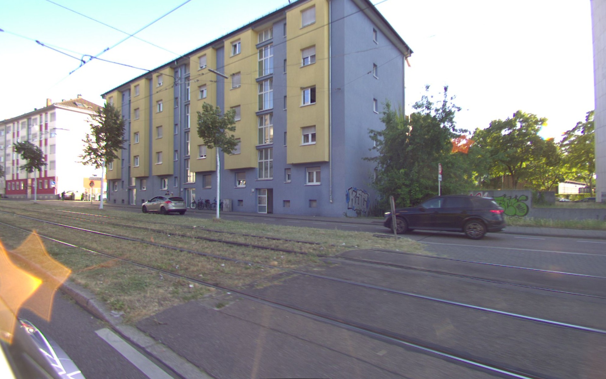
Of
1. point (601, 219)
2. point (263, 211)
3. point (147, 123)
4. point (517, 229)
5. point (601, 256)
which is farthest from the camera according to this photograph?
point (147, 123)

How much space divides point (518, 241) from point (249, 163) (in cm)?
1928

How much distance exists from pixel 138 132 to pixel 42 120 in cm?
3464

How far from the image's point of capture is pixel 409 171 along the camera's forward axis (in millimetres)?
19200

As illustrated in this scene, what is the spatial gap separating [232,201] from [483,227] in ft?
67.7

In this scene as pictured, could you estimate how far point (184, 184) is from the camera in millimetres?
32490

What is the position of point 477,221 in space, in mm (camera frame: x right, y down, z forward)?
(6692, 1186, 11741)

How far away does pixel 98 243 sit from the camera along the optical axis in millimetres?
8538

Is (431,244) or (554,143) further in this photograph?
(554,143)

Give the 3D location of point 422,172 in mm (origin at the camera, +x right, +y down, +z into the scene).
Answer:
(7707, -928, 19480)

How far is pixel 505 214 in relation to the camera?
1132 cm

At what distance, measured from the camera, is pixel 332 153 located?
70.8 ft

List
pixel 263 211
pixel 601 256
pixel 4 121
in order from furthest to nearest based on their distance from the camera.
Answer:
pixel 4 121 > pixel 263 211 > pixel 601 256

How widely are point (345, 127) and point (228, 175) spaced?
12.2 m

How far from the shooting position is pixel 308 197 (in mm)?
22827

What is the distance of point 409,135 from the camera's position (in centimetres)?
1953

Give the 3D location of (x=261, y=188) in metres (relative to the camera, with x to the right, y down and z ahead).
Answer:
(-3.04, -0.02, 25.84)

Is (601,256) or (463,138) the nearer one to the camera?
(601,256)

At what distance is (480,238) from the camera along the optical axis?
38.9 feet

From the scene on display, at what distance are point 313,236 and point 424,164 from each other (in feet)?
35.7

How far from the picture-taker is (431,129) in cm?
1890

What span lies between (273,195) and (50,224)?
14336 millimetres

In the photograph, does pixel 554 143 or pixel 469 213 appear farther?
pixel 554 143
